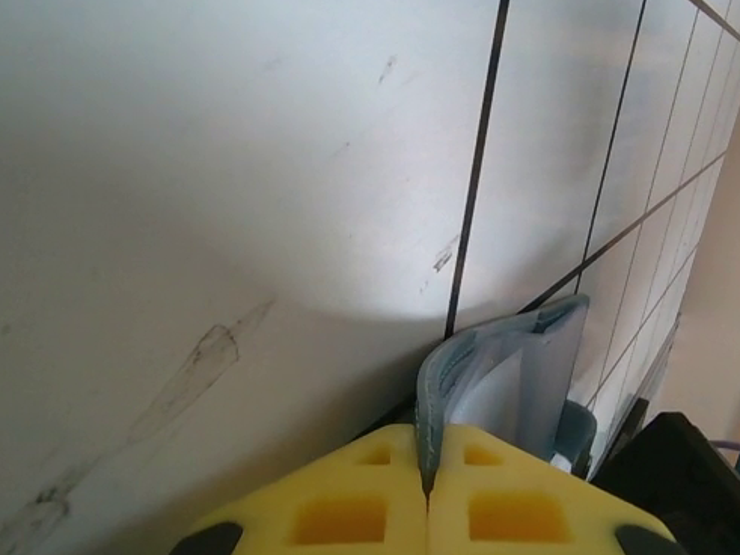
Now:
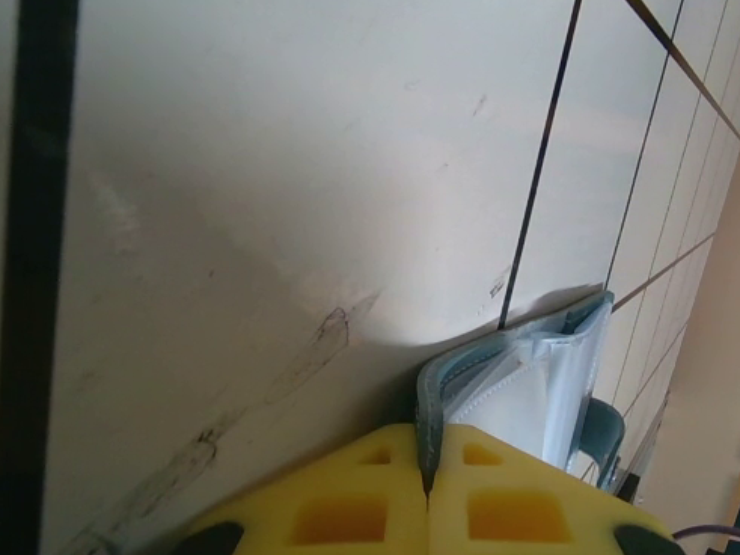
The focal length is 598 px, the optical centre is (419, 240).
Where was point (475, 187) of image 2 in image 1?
[396, 160]
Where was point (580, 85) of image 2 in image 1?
[533, 23]
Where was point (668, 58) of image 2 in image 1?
out of view
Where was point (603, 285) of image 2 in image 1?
[587, 230]
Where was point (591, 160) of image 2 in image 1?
[557, 104]
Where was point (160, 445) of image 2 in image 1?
out of view
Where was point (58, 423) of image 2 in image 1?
out of view
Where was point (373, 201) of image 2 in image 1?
[244, 202]
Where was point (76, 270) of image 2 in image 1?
out of view
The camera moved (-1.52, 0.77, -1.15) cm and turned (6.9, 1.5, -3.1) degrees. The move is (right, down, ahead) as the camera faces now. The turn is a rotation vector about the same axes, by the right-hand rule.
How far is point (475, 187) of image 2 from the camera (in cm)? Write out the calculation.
In image 1: (396, 160)
Lens distortion: small
Corrected for the turn = (396, 160) rotated by (-6.9, -1.5, 3.1) degrees = (383, 231)
Disparity in x = 383 - 475 = -92 px
Pixels from centre = 383 - 419 = -36 px
Depth = (focal length * move right - pixels from centre * move ahead) / disparity = (598 * (-1.52) - (-36) * (-1.15)) / (-92) = (-908.96 - 41.4) / (-92) = -950.36 / (-92) = 10.3 cm
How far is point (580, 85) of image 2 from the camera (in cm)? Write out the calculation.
In image 1: (533, 23)
Lens distortion: small
Corrected for the turn = (533, 23) rotated by (-6.9, -1.5, 3.1) degrees = (522, 108)
Disparity in x = 522 - 580 = -58 px
Pixels from centre = 522 - 419 = 103 px
Depth = (focal length * move right - pixels from centre * move ahead) / disparity = (598 * (-1.52) - 103 * (-1.15)) / (-58) = (-908.96 - (-118.45)) / (-58) = -790.51 / (-58) = 13.6 cm
